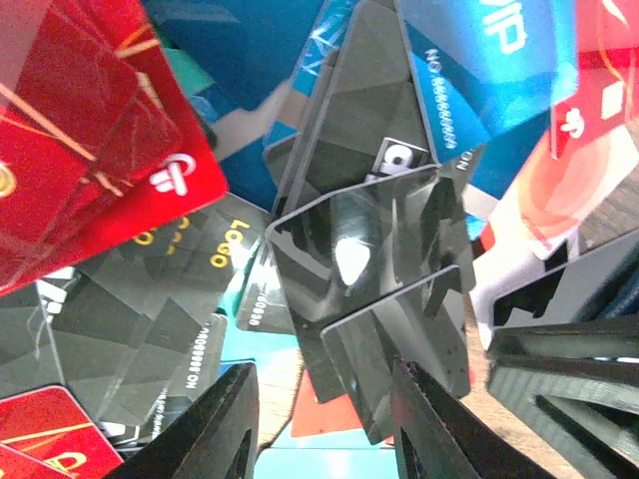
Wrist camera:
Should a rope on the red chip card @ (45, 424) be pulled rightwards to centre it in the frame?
yes
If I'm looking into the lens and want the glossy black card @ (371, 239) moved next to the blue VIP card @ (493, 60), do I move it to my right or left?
left
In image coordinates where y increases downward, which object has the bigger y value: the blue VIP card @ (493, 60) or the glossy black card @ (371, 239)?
the glossy black card
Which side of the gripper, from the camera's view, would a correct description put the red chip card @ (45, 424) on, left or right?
left
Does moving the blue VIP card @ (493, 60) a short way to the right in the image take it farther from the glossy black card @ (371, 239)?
yes
